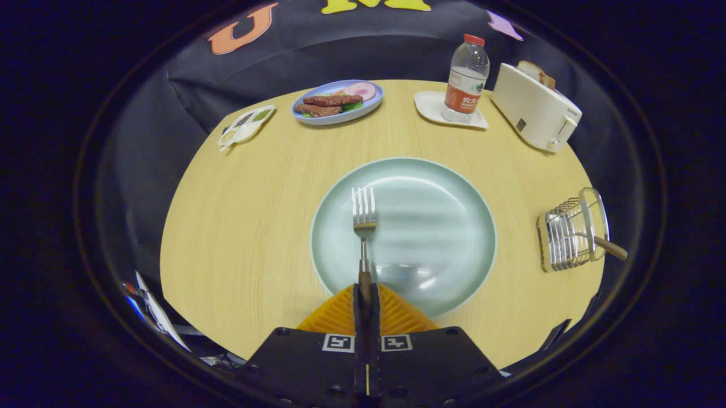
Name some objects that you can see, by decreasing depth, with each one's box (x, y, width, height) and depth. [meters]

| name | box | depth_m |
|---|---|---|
| white square plate | [414, 91, 74, 38] | 0.318 |
| blue oval plate | [291, 79, 93, 47] | 0.288 |
| light green plate | [310, 158, 186, 160] | 0.193 |

